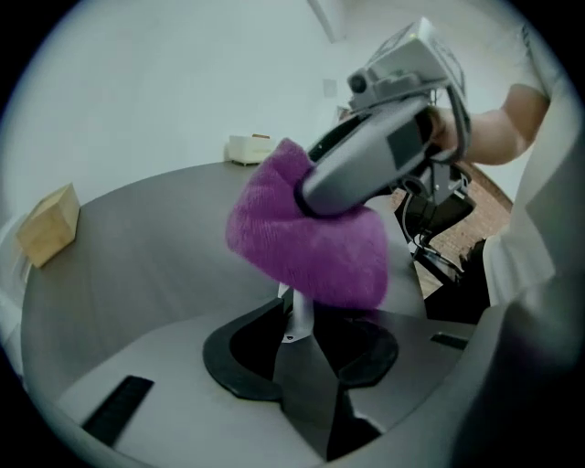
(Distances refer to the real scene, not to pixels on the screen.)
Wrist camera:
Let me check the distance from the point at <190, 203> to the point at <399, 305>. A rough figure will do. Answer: 16 inches
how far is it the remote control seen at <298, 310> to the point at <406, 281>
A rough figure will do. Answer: 9 inches
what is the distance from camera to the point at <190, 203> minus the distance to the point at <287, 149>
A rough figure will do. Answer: 7 inches
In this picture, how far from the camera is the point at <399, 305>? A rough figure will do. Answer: 6 inches
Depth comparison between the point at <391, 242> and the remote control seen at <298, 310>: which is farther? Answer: the point at <391, 242>
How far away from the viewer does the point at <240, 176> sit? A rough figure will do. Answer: 17 inches
